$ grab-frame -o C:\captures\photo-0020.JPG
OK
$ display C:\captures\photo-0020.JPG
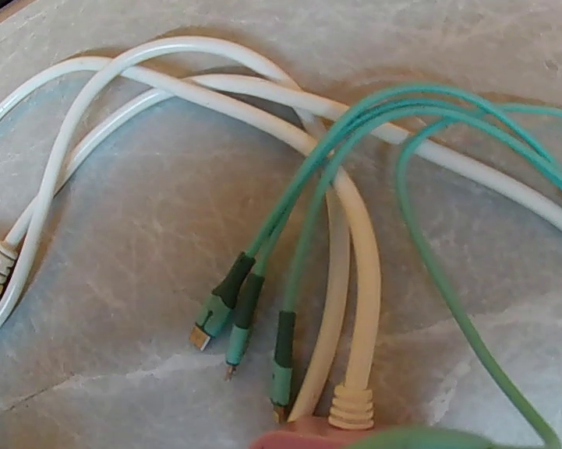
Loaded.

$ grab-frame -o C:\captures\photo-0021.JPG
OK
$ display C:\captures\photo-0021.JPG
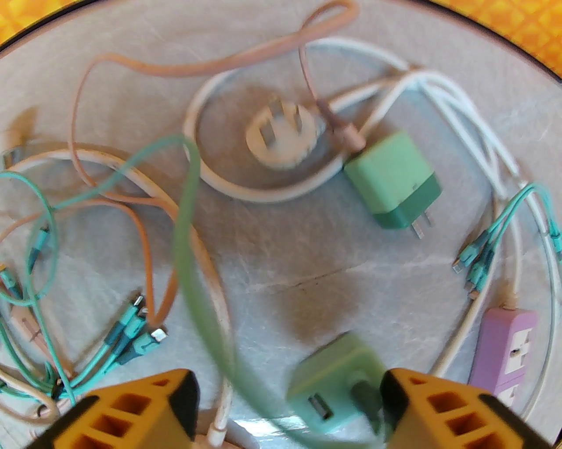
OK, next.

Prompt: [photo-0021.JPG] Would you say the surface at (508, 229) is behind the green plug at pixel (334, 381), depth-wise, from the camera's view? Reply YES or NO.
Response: YES

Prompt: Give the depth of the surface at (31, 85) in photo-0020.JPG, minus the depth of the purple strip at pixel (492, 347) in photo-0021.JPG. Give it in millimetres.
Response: 77 millimeters

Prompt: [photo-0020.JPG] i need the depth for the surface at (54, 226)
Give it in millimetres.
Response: approx. 219 millimeters

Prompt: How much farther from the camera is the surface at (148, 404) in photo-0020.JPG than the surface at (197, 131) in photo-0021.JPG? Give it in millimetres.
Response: 27 millimeters

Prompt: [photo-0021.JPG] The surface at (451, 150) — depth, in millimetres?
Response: approx. 183 millimeters

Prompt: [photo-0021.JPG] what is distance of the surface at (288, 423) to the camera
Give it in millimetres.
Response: approx. 159 millimeters

